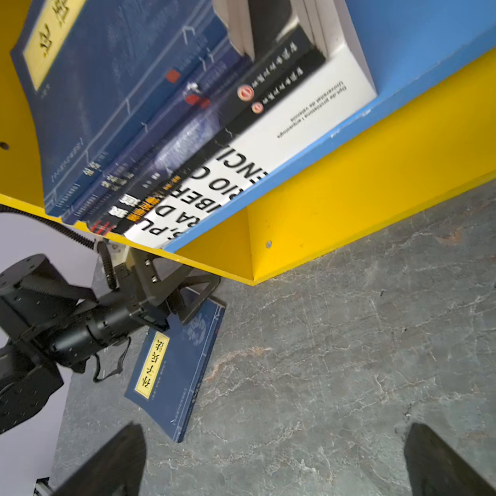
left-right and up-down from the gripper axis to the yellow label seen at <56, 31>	left by 14.2 centimeters, up by 12.5 centimeters
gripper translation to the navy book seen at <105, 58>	left by 9.5 centimeters, up by 10.7 centimeters, forward by 14.9 centimeters
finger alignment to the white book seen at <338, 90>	right by 3.8 centimeters, up by 9.1 centimeters
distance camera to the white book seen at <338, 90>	17.2 centimeters
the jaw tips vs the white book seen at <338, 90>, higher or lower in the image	lower
